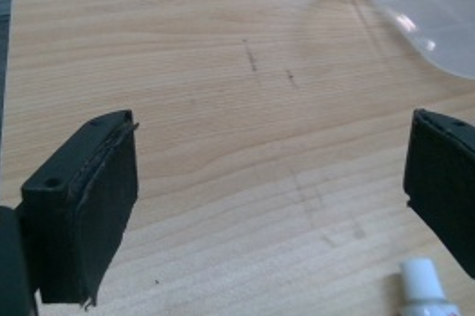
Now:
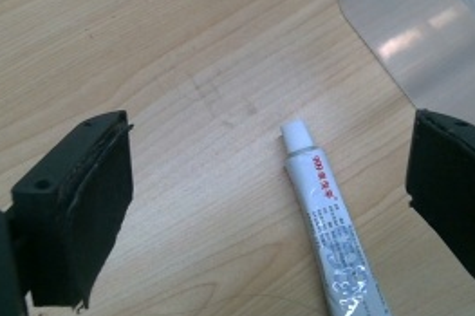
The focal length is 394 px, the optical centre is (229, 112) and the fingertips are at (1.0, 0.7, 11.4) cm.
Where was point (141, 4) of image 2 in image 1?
[254, 87]
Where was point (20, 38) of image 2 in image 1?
[119, 83]
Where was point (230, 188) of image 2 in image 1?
out of view
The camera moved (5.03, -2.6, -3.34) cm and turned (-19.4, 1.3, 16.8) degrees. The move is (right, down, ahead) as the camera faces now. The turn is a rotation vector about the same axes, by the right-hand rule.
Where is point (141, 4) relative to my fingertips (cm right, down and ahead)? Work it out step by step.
In image 1: (254, 87)
Lens distortion: small
Corrected for the turn = (254, 87) rotated by (19.4, -1.3, -16.8) degrees = (217, -59)
Shift in x = 217 − 141 = 76 px
Pixels from centre = 217 − 229 = -12 px
Depth = (focal length × move right − pixels from centre × move ahead) ÷ shift = (394 × 5.03 − (-12) × (-3.34)) ÷ 76 = (1981.82 − 40.08) ÷ 76 = 1941.74 ÷ 76 = 25.5 cm
Right of the camera = (x − centre x) × depth ÷ focal length = (141 − 229) × 25.5 ÷ 394 = -5.7 cm
Down from the camera = (y − centre y) × depth ÷ focal length = (4 − 112) × 25.5 ÷ 394 = -7.0 cm
Offset = (right, down, depth) − fingertips = (-5.7, -7.0, 25.5) − (1.0, 0.7, 11.4) = (-6.7, -7.7, 14.1) cm
Is that point where the fingertips would close? no
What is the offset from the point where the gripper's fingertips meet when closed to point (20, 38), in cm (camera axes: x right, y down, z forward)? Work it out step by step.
In image 1: (119, 83)
Lens distortion: small
Corrected for the turn = (119, 83) rotated by (19.4, -1.3, -16.8) degrees = (76, -20)
Shift in y = -20 − 38 = -58 px
Pixels from centre = -20 − 112 = -132 px
Depth = (focal length × move down − pixels from centre × move ahead) ÷ shift = (394 × (-2.6) − (-132) × (-3.34)) ÷ (-58) = (-1024.4 − 440.88) ÷ (-58) = -1465.28 ÷ (-58) = 25.3 cm
Right of the camera = (x − centre x) × depth ÷ focal length = (20 − 229) × 25.3 ÷ 394 = -13.4 cm
Down from the camera = (y − centre y) × depth ÷ focal length = (38 − 112) × 25.3 ÷ 394 = -4.8 cm
Offset = (right, down, depth) − fingertips = (-13.4, -4.8, 25.3) − (1.0, 0.7, 11.4) = (-14.4, -5.5, 13.9) cm
Is that point where the fingertips would close? no
